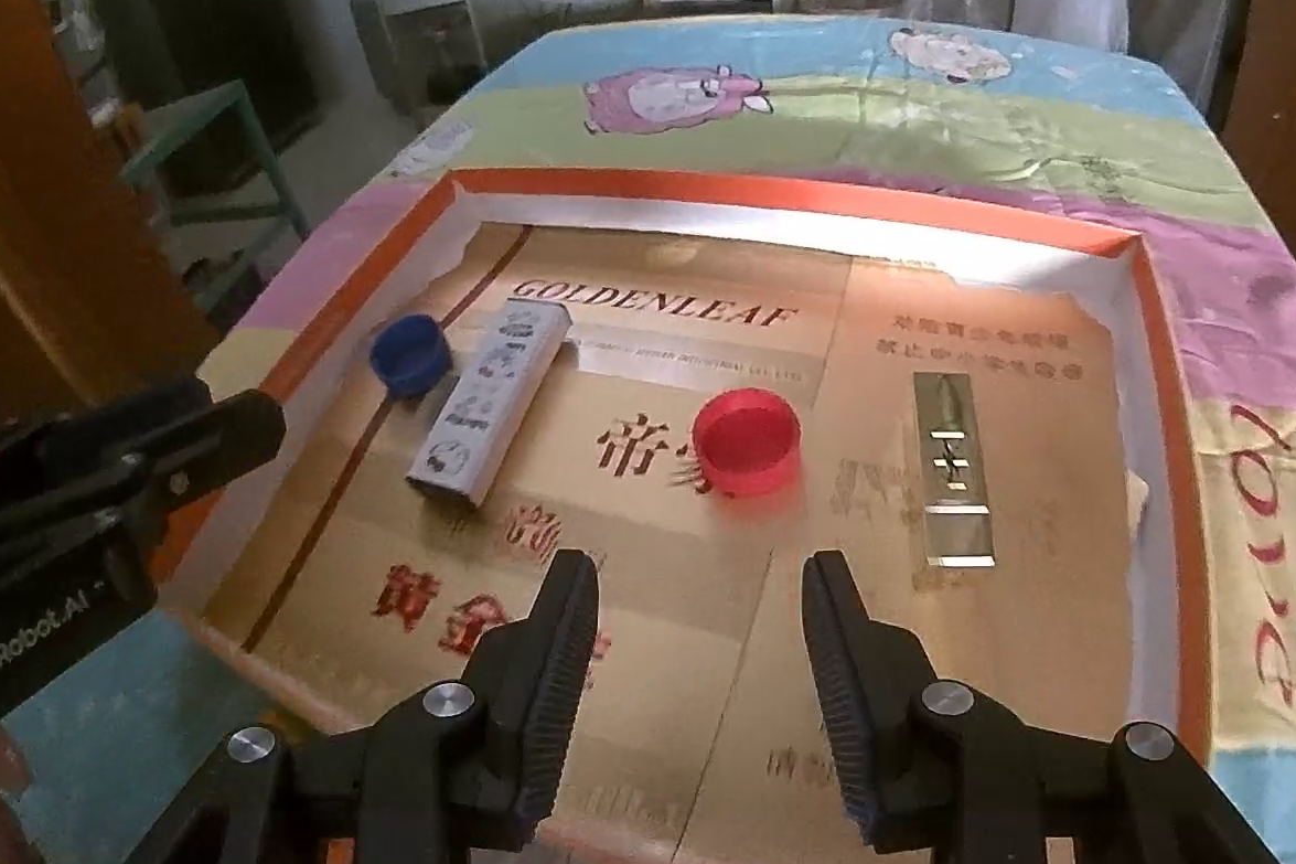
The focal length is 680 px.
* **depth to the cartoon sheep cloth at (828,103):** 36 centimeters
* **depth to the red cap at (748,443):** 19 centimeters
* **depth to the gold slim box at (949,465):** 17 centimeters
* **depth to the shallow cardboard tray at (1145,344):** 19 centimeters
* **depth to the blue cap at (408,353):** 23 centimeters
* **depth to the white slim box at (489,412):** 21 centimeters
